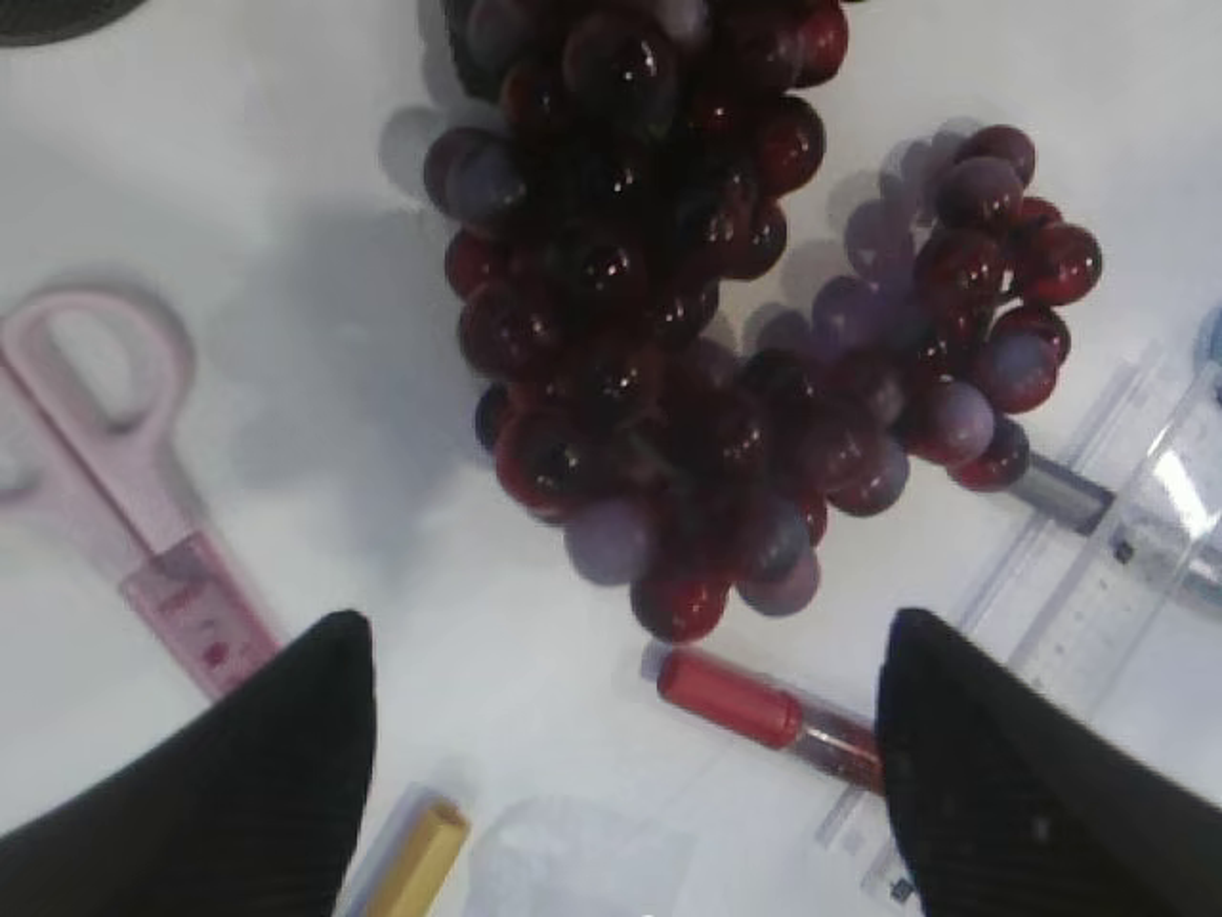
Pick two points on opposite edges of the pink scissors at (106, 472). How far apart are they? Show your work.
True size ≈ 6.8 cm
Opposite edges: (53, 293), (155, 634)
Size in the image = √((155 − 53)² + (634 − 293)²) = 356 px
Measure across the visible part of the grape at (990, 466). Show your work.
True size ≈ 1.7 cm
Opposite edges: (970, 489), (1024, 432)
Size in the image = √((1024 − 970)² + (489 − 432)²) = 79 px
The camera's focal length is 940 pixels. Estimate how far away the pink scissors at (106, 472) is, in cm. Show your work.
Depth = focal length × true size / size in the image = 940 × 6.8 / 356 = 18.0 cm
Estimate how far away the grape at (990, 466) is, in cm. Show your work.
Depth = focal length × true size / size in the image = 940 × 1.7 / 79 = 20.2 cm
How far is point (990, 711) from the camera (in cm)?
9.2
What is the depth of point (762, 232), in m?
0.19
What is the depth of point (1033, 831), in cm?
8.2
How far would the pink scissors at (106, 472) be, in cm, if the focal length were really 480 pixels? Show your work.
Depth = focal length × true size / size in the image = 480 × 6.8 / 356 = 9.2 cm
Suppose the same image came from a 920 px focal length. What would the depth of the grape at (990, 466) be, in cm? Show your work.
Depth = focal length × true size / size in the image = 920 × 1.7 / 79 = 19.8 cm
